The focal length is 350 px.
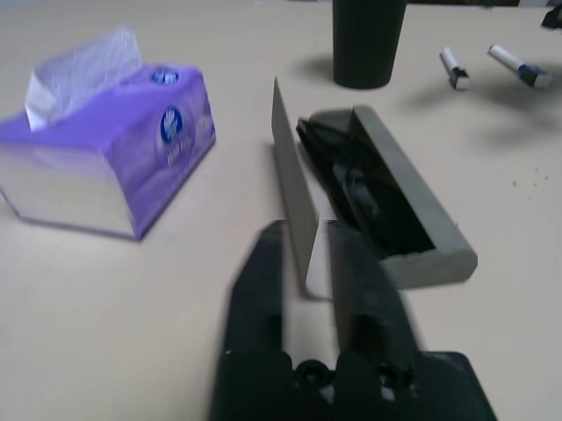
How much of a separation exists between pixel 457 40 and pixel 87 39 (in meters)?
0.58

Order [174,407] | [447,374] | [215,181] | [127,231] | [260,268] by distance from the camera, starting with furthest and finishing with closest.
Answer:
[215,181], [127,231], [174,407], [260,268], [447,374]

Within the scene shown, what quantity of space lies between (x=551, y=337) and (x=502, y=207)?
3.45 inches

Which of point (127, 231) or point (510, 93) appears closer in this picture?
point (127, 231)

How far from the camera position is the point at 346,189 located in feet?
0.65

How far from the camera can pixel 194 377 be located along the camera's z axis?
0.15m

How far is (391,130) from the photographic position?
292 millimetres

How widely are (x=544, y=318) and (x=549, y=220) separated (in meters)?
0.07

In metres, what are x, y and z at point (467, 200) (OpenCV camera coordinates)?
(0.119, -0.008, 0.220)

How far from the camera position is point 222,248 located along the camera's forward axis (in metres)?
0.20

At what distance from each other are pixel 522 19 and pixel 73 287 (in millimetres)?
649

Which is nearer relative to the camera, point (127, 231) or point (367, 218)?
point (367, 218)

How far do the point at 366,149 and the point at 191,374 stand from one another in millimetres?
169

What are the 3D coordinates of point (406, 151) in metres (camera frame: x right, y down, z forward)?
(0.097, -0.047, 0.266)

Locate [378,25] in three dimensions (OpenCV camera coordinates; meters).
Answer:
(0.089, -0.171, 0.315)

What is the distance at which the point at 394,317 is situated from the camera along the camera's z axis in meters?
0.08

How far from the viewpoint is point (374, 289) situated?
0.09 m

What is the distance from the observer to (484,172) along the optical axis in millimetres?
241

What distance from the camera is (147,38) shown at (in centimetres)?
55.8

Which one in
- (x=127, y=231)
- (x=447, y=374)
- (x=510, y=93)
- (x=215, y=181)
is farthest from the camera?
(x=510, y=93)

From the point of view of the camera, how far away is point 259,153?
0.911 feet

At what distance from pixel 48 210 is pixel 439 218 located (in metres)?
0.23

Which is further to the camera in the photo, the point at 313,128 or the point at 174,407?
the point at 313,128
